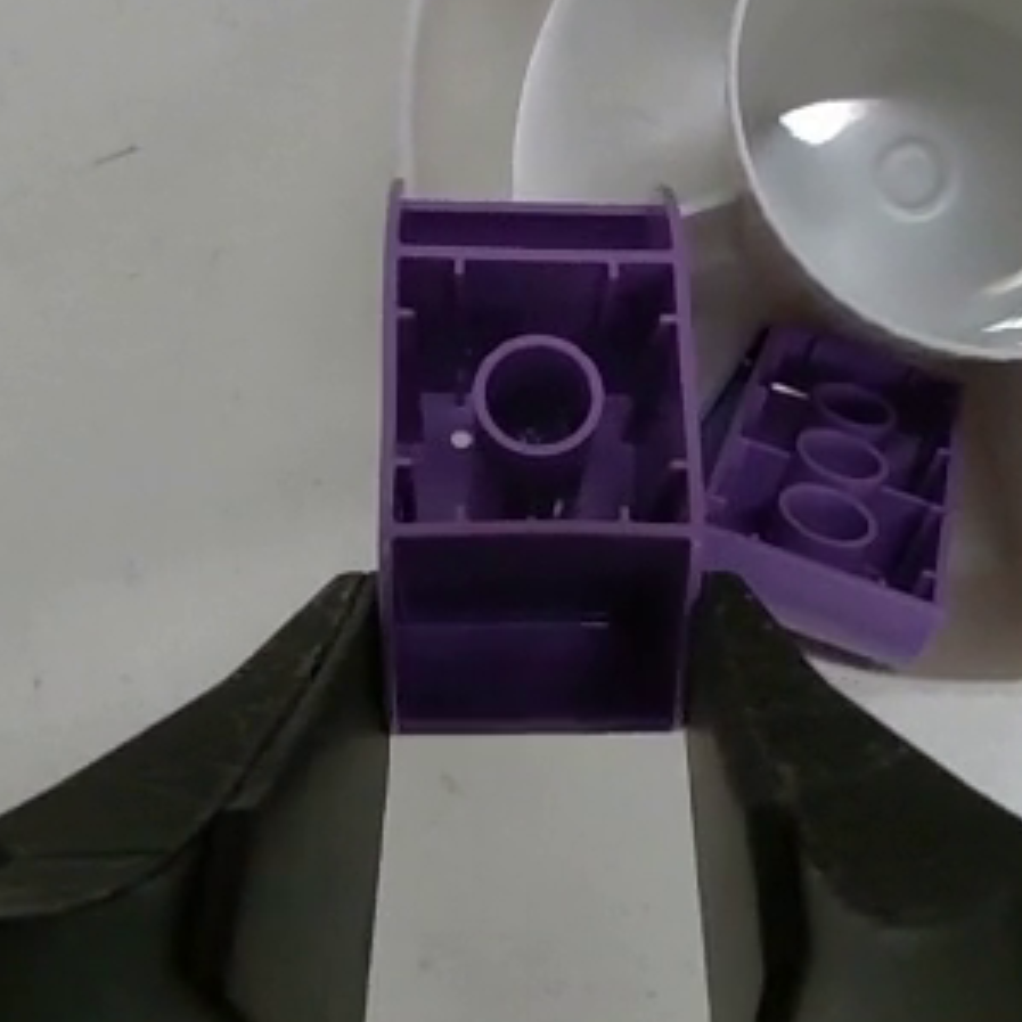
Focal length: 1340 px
Q1. Sanity check: how long is the purple plastic brick at pixel <538, 360> really?
A1. 0.057 metres

Q2. I'm curious how wide the purple plastic brick at pixel <538, 360> is.
A2. 0.033 metres

Q3. What distance is the purple plastic brick at pixel <538, 360> from the camera at?
A3. 0.142 metres

